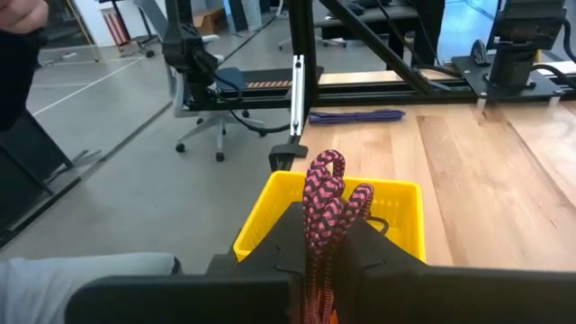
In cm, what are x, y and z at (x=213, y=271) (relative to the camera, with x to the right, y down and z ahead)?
(-6.3, 9.4, 25.7)

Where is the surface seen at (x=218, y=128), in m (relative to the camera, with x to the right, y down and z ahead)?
(-0.527, -0.282, 2.290)

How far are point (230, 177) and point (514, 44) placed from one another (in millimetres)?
1612

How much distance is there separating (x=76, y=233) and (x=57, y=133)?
174.1 centimetres

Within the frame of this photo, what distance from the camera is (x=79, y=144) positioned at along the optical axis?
258.8 cm

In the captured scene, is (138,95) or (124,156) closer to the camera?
(124,156)

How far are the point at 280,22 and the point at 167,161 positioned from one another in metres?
4.412

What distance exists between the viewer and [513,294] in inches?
1.39

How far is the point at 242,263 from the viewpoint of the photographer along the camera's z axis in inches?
2.42

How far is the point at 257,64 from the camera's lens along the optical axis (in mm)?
3665

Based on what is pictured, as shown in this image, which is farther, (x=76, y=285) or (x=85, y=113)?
(x=85, y=113)

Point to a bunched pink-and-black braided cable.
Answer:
(323, 203)

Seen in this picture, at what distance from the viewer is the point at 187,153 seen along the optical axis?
7.226ft

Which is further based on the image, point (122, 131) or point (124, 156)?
point (122, 131)

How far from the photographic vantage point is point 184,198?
1776 mm

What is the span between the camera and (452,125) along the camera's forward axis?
1.588 ft

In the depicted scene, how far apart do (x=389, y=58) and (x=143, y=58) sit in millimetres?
5320

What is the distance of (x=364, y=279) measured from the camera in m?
0.060
